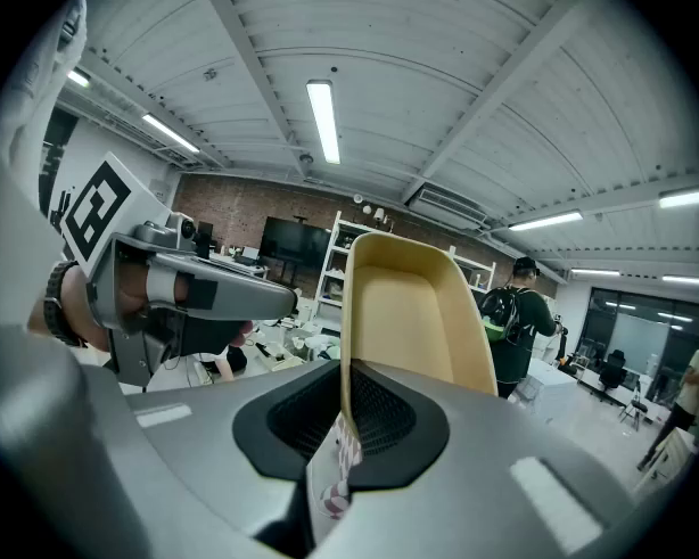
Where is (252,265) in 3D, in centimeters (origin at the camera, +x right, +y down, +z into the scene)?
(-168.3, -23.5, 273.7)

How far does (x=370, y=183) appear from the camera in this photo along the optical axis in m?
3.005

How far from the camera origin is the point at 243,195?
10.207 feet

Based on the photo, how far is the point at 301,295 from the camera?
323.5 cm

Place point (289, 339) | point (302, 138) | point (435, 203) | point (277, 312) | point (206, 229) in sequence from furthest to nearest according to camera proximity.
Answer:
point (206, 229), point (435, 203), point (302, 138), point (289, 339), point (277, 312)

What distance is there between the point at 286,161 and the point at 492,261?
4.708m

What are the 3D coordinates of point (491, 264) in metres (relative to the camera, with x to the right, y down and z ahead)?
(3.087, -0.317, 3.120)

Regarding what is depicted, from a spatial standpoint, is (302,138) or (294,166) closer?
(302,138)

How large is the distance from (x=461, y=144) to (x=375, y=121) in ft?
3.075

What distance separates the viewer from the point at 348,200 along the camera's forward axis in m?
3.113

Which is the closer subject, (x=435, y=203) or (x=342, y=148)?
(x=342, y=148)

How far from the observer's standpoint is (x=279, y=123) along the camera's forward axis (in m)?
1.569

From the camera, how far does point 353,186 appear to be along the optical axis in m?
3.048

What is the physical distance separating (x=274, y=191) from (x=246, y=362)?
3.125 m

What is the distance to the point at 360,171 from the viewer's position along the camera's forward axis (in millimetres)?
2640

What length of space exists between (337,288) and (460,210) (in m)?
2.351

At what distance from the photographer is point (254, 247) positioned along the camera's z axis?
10.389 ft

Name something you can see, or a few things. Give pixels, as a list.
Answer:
- container [417, 322]
